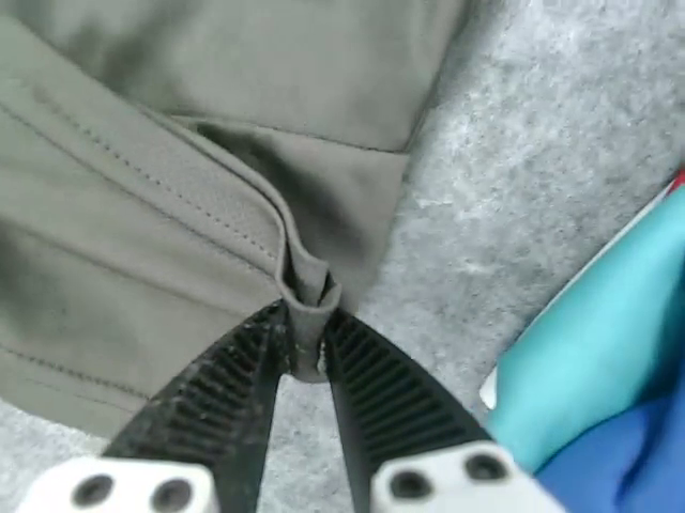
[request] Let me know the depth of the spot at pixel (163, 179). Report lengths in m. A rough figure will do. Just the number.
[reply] 0.14
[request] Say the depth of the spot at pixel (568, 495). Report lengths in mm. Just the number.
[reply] 120
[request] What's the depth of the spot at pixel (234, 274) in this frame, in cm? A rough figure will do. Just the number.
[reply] 15
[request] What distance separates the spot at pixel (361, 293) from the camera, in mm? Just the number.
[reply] 156
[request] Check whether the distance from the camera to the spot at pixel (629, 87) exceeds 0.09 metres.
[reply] yes
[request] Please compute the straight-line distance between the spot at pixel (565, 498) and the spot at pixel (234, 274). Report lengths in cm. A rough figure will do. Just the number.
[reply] 11
